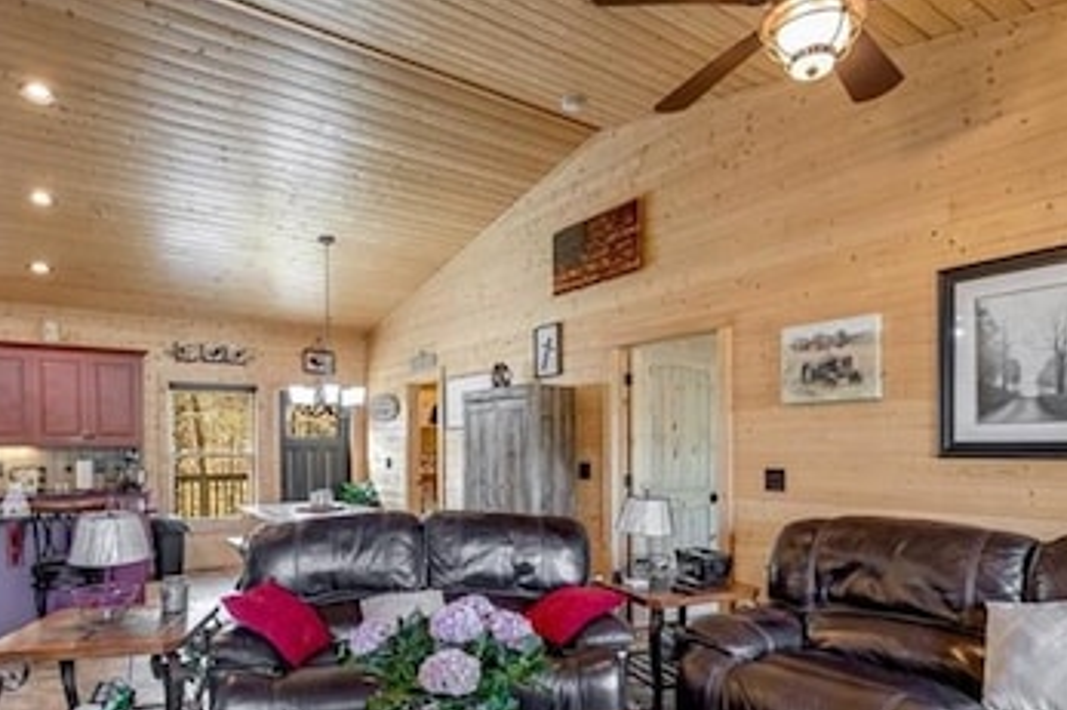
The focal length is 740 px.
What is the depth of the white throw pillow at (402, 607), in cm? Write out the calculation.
Edges: (360, 611), (444, 598)
Real size ≈ 39.2 cm
Size in pixels = √((444 − 360)² + (611 − 598)²) = 85 px
Distance from the camera = focal length × real size ÷ size in pixels = 740 × 39.2 ÷ 85 = 341.3 cm
